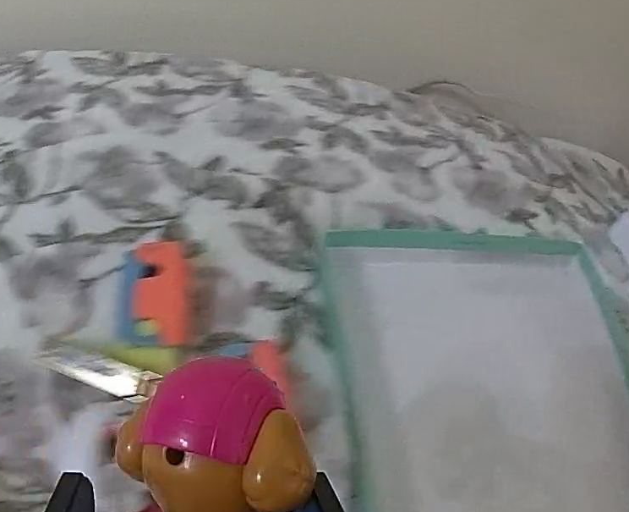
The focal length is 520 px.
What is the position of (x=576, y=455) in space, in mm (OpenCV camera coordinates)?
(187, 122, 305)

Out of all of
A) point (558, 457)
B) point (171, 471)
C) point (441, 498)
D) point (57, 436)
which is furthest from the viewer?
point (558, 457)

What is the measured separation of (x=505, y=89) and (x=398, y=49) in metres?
0.132

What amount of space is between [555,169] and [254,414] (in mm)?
507

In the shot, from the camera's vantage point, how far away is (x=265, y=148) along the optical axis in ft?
1.370

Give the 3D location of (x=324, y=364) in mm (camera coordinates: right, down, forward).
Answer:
(7, 64, 308)

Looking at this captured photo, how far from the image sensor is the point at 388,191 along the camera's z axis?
0.415 m

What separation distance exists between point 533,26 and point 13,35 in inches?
22.04

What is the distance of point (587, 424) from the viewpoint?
32.3cm

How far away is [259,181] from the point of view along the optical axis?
384 millimetres

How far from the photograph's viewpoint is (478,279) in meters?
0.376

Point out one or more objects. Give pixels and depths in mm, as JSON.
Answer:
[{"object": "tray", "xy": [340, 365], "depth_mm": 301}]

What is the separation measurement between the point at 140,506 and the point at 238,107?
346 mm

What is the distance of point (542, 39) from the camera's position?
0.500 m

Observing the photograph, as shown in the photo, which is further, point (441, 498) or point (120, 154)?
point (120, 154)

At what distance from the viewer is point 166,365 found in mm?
270

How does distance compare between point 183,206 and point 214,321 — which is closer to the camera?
point 214,321

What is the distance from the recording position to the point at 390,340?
32.5 centimetres
